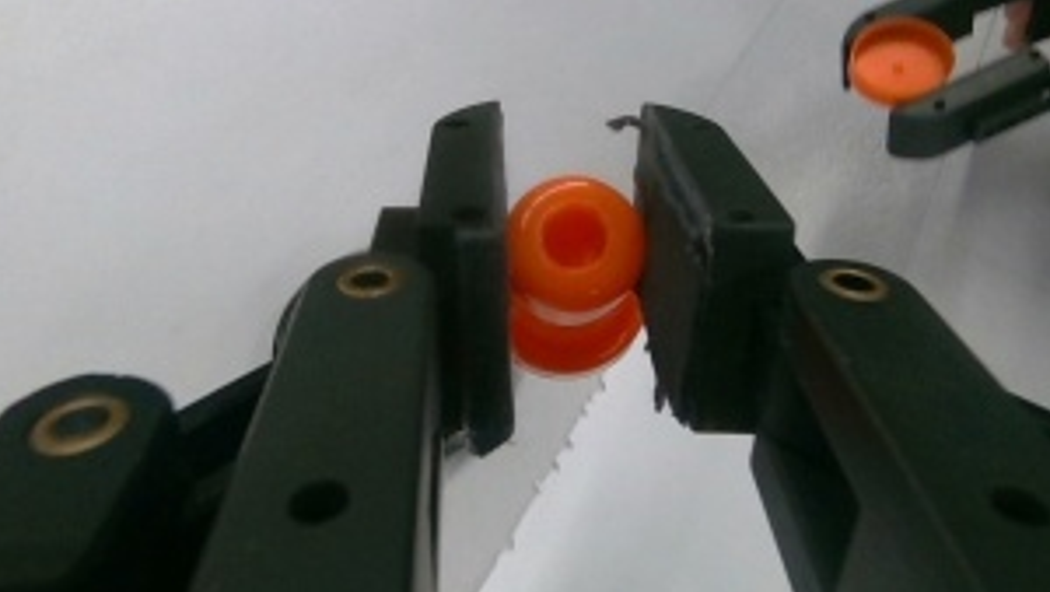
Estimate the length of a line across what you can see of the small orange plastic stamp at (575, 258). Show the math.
Real span ≈ 2.7 cm
Endpoints: (575, 176), (575, 373)
Span in the image = 373 - 176 = 197 px
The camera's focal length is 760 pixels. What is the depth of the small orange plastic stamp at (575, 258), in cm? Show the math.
Depth = focal length * real span / span in the image = 760 * 2.7 / 197 = 10.4 cm
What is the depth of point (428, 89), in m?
0.31
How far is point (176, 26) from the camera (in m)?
0.32
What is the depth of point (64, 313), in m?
0.23
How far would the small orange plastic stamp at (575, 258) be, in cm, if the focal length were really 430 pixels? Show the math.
Depth = focal length * real span / span in the image = 430 * 2.7 / 197 = 5.9 cm
